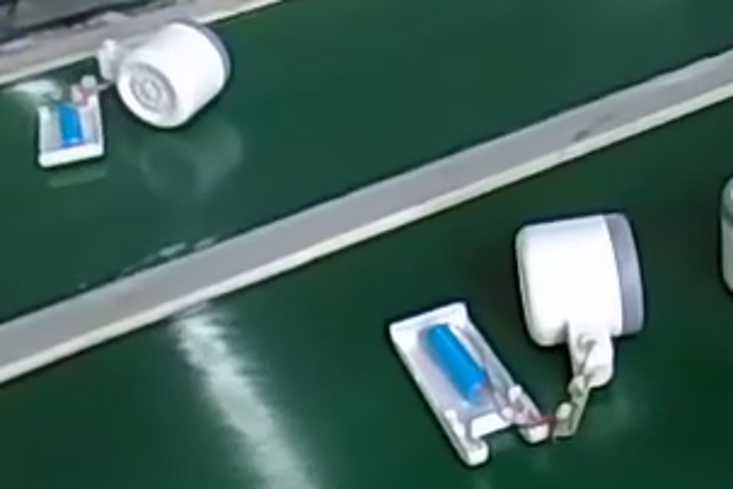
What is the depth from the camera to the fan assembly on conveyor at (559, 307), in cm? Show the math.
Opposite edges: (425, 403), (642, 271)
Actual size across the line of sight ≈ 11.6 cm
Size in the image = √((642 - 425)² + (403 - 271)²) = 254 px
Focal length ≈ 1340 px
Depth = focal length × actual size / size in the image = 1340 × 11.6 / 254 = 61.2 cm
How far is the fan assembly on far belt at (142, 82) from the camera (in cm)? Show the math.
Opposite edges: (37, 127), (229, 54)
Actual size across the line of sight ≈ 13.6 cm
Size in the image = √((229 - 37)² + (127 - 54)²) = 205 px
Depth = focal length × actual size / size in the image = 1340 × 13.6 / 205 = 88.9 cm
